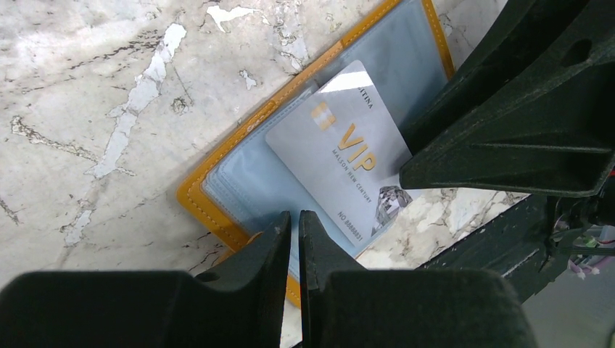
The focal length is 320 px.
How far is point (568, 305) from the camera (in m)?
0.390
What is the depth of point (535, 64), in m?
0.115
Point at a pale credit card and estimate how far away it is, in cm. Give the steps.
Position in the image: (336, 141)
Endpoints: (309, 193), (394, 122)
Apparent size = √((394 - 309)² + (193 - 122)²) = 111 px
Physical size ≈ 5.4 cm
Depth = focal length × physical size / apparent size = 320 × 5.4 / 111 = 15.6 cm
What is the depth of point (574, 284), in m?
0.379
